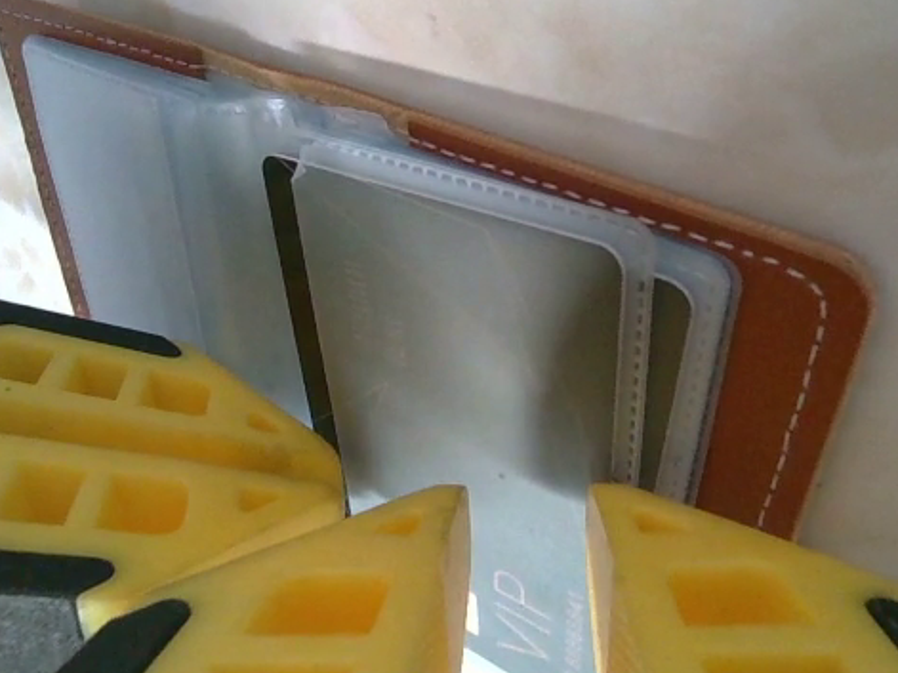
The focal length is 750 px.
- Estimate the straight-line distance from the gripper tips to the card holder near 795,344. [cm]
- 4 centimeters
